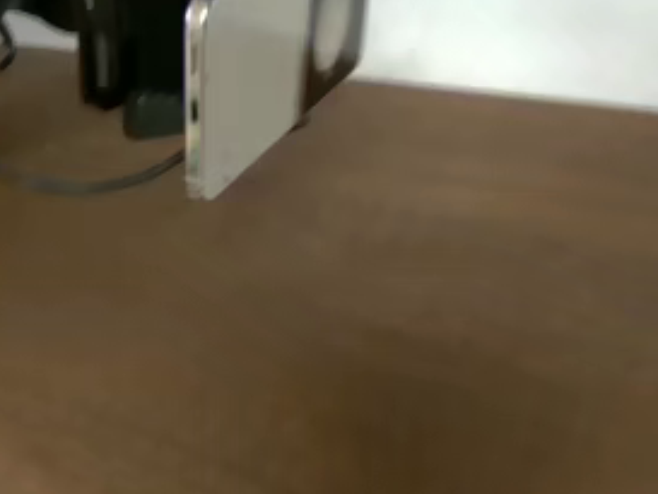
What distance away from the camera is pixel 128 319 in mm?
541

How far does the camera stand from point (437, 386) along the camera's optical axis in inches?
17.34

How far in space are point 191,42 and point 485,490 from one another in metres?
0.27

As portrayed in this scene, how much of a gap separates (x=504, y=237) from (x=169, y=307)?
0.23m

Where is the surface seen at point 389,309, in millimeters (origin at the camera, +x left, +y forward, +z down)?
(-37, 493, 39)

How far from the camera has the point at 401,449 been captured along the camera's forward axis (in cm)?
41.7

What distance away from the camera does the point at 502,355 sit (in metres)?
0.45

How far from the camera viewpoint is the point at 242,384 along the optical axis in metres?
0.47

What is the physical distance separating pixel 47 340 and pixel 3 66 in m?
0.53

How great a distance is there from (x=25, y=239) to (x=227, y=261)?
0.20m

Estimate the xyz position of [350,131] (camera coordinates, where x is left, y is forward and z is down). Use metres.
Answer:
(-0.018, 0.653, -0.097)

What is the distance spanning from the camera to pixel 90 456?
459 mm

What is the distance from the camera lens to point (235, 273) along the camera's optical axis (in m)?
0.55

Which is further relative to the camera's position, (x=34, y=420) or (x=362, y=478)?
(x=34, y=420)

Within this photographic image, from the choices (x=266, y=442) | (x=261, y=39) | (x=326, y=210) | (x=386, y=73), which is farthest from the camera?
(x=386, y=73)

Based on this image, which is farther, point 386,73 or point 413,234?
point 386,73

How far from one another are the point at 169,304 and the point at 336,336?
12.8 centimetres

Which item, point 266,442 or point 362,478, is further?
point 266,442

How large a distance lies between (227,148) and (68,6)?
13.3 centimetres

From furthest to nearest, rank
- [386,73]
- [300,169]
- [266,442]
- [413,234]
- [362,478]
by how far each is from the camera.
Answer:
[386,73] > [300,169] > [413,234] > [266,442] > [362,478]

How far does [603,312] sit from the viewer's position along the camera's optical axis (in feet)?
1.49

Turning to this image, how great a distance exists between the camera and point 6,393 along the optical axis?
51.3cm

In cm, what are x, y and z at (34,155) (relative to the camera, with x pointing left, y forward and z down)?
(28.7, 75.1, -9.0)
